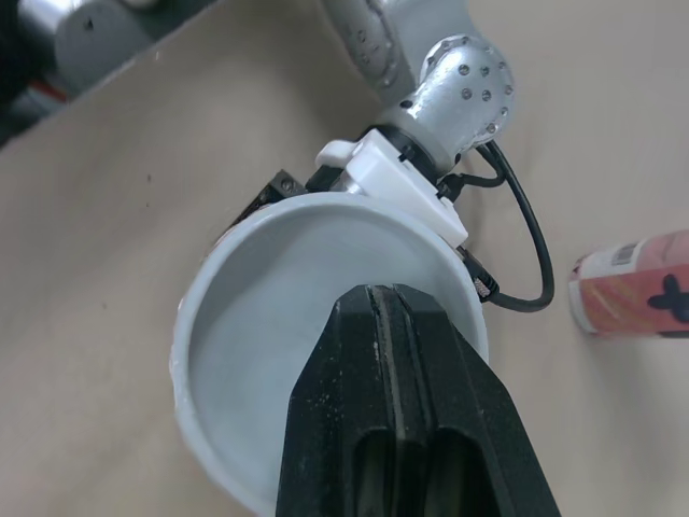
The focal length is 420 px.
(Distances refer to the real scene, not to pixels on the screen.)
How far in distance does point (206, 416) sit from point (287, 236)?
4.1 cm

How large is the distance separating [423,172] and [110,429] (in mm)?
175

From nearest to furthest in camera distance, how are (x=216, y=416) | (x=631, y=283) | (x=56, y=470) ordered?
(x=216, y=416) → (x=56, y=470) → (x=631, y=283)

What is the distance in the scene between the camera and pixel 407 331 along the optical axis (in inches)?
2.80

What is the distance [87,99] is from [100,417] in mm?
147

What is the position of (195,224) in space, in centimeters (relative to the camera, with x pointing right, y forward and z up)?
(-7.3, 20.8, 1.7)

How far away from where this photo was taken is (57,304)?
18.1 cm

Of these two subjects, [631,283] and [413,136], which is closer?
[413,136]

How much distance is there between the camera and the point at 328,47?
0.25 m

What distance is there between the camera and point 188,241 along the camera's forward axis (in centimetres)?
20.5

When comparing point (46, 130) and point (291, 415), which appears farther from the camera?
point (46, 130)

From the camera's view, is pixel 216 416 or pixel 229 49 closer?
pixel 216 416

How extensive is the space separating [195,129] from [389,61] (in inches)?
4.06

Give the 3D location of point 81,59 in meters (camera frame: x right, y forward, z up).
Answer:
(-0.127, 0.202, 0.096)

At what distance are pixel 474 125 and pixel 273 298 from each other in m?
0.14

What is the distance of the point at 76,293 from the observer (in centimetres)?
18.4

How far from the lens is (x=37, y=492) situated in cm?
16.7

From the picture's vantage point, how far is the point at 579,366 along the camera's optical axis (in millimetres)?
282

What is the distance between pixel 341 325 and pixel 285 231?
31 mm

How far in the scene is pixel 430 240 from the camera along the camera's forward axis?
0.311ft

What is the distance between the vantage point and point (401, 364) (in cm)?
6.5

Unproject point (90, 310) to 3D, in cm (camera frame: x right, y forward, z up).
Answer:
(-11.2, 18.5, -2.3)

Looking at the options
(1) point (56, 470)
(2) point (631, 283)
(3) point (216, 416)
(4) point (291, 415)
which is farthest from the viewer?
(2) point (631, 283)
